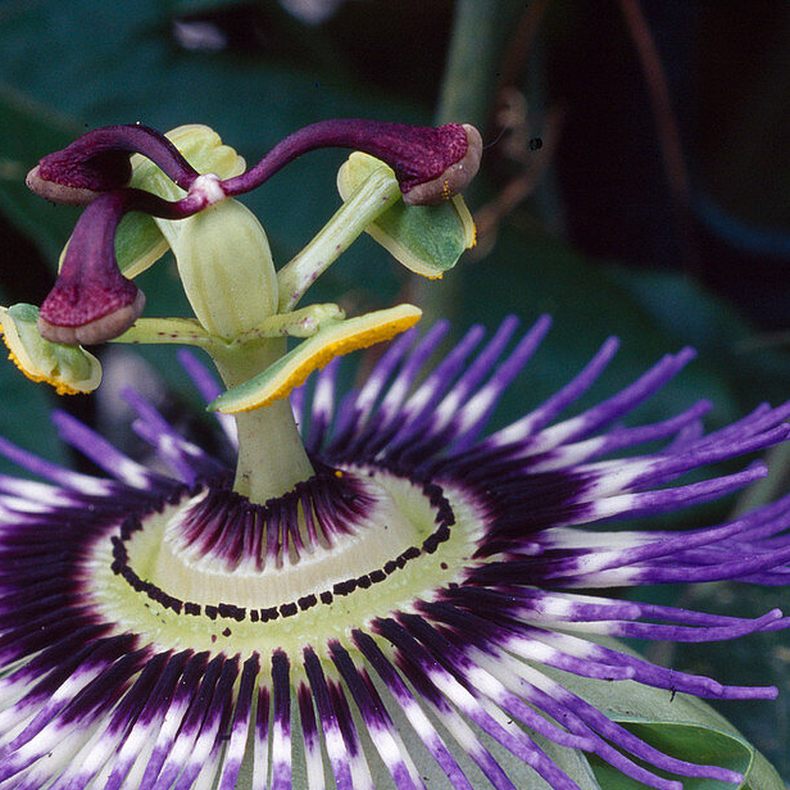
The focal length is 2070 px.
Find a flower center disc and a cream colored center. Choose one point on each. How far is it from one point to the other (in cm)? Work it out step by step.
Flower center disc: at (281, 561), depth: about 11.8 cm
Cream colored center: at (285, 564), depth: about 11.8 cm
Difference across the image: about 0.0 cm
Depth difference = 11.8 - 11.8 = 0.0 cm
Total distance = sqrt(difference across the image^2 + depth difference^2) = sqrt(0.0^2 + 0.0^2) = 0.0 cm
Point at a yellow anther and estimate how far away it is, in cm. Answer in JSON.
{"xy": [314, 355], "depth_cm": 10.5}
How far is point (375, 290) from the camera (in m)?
0.165
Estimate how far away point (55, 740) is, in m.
0.112
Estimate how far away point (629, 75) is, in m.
0.184
